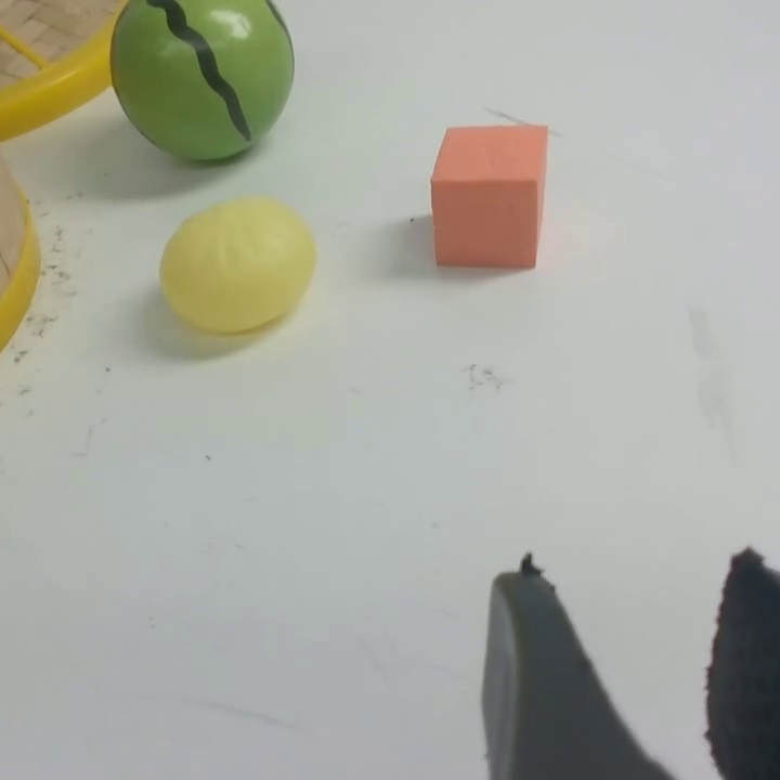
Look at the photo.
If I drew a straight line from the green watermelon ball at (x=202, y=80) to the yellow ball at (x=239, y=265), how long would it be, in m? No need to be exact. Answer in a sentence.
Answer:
I'd say 0.10 meters.
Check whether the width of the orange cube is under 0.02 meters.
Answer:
no
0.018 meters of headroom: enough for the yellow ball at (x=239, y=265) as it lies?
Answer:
no
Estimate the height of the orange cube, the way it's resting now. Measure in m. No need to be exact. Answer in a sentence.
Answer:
I'd say 0.04 meters.
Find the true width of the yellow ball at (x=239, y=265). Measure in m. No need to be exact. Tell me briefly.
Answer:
0.05 meters
